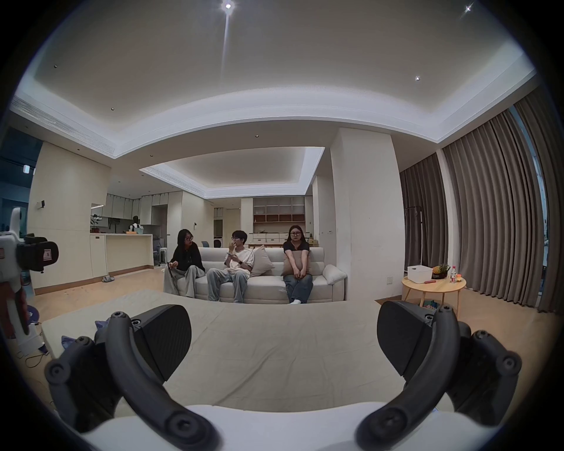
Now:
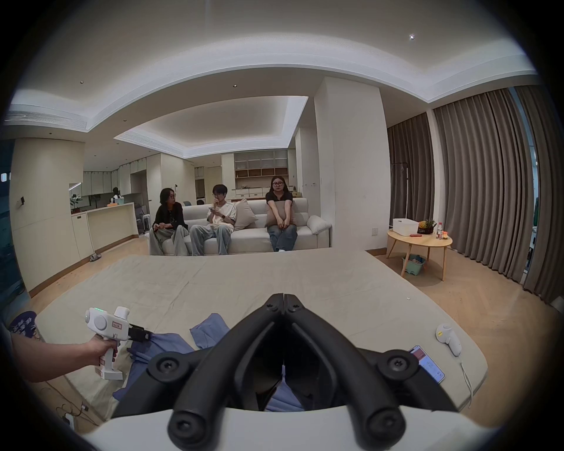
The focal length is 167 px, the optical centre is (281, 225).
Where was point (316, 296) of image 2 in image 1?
[329, 351]
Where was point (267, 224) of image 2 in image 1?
[283, 273]
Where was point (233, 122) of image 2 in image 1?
[253, 169]
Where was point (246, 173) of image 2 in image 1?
[264, 218]
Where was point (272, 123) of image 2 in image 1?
[290, 171]
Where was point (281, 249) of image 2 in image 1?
[297, 299]
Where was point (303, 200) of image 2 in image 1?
[319, 249]
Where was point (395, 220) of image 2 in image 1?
[409, 268]
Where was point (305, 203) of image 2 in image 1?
[322, 252]
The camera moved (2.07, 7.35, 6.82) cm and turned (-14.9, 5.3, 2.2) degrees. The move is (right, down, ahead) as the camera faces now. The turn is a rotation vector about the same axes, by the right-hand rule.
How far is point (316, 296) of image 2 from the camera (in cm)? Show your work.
Same point in image 1: (329, 351)
Lens distortion: too large to triangulate
Depth by eye ~ 62.2 cm
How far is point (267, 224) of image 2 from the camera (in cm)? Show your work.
Same point in image 1: (283, 273)
Lens distortion: small
Corrected for the turn = (283, 273) rotated by (14.9, -5.3, -2.2) degrees = (269, 229)
Shift in y = 229 - 224 = 5 px, too small to triangulate
Depth by eye ~ 213.4 cm
